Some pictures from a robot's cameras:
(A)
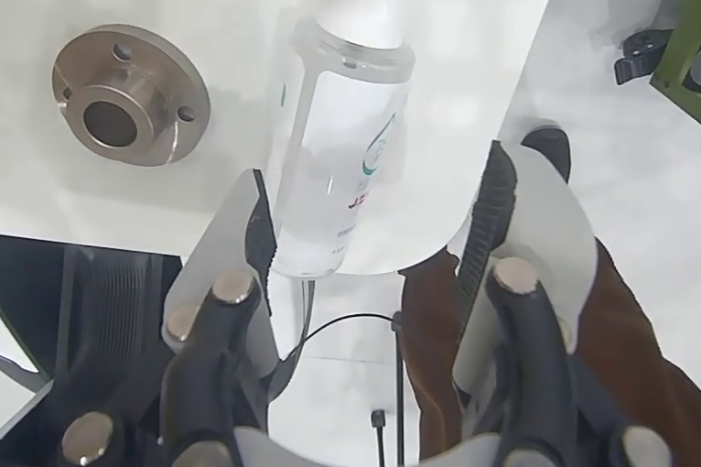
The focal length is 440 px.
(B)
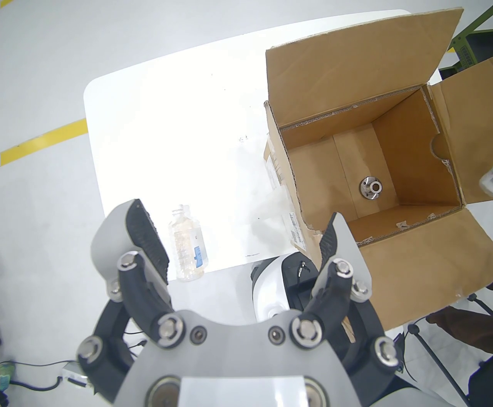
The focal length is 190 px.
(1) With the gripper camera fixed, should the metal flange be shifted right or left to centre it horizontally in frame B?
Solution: left
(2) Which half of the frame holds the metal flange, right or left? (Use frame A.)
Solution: left
